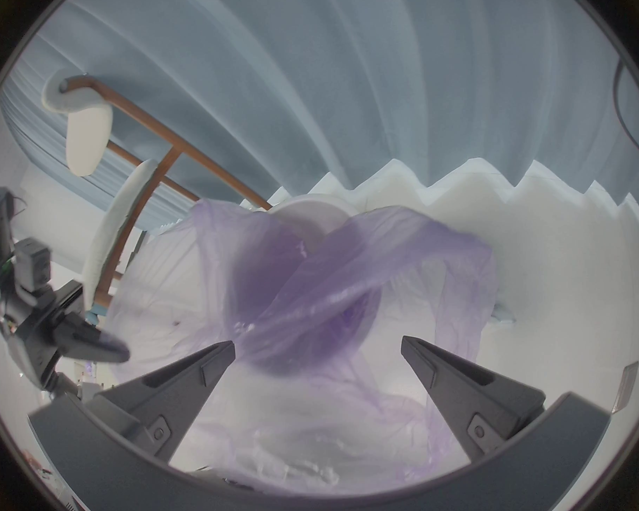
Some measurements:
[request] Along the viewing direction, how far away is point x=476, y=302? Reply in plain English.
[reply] Point x=476, y=302 lies at roughly 25.5 cm from the camera.
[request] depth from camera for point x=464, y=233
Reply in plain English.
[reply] Measured from the camera, point x=464, y=233 is 31.4 cm away.
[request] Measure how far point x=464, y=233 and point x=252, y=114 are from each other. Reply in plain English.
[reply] Measured point to point, point x=464, y=233 and point x=252, y=114 are 52.3 cm apart.
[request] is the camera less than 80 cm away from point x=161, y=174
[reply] yes
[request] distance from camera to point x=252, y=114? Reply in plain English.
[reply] Looking through the camera, point x=252, y=114 is about 32.2 cm away.
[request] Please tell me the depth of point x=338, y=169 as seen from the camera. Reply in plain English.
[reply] The distance between the camera and point x=338, y=169 comes out to 39.4 cm.
